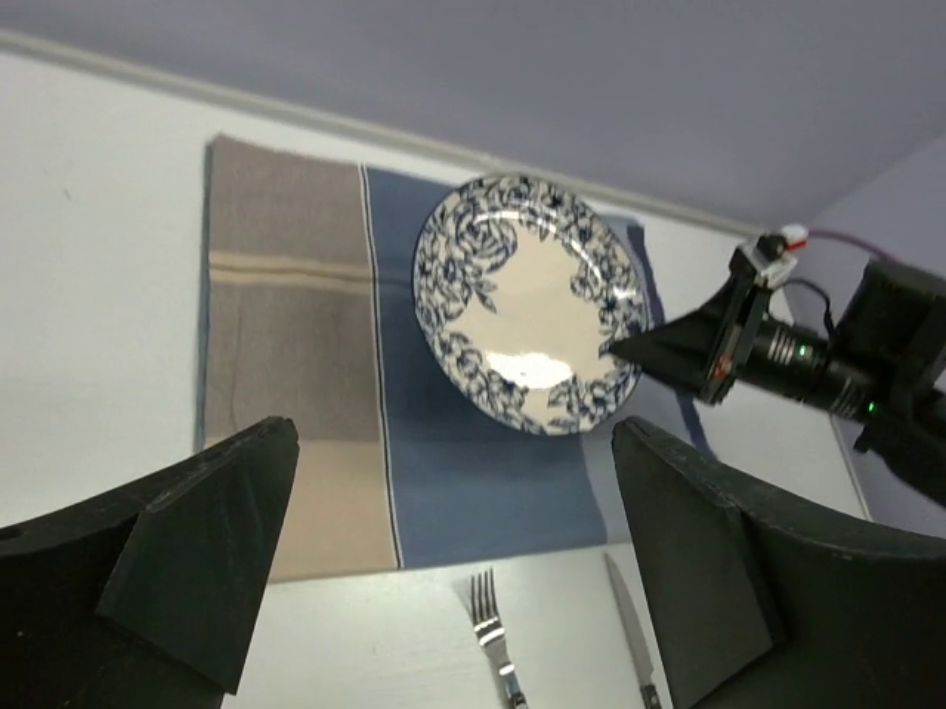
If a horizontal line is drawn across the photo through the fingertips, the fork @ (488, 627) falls below it.
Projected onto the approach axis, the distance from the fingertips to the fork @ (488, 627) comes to 4.9 cm.
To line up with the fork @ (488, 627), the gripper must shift right.
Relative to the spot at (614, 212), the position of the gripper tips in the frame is lower.
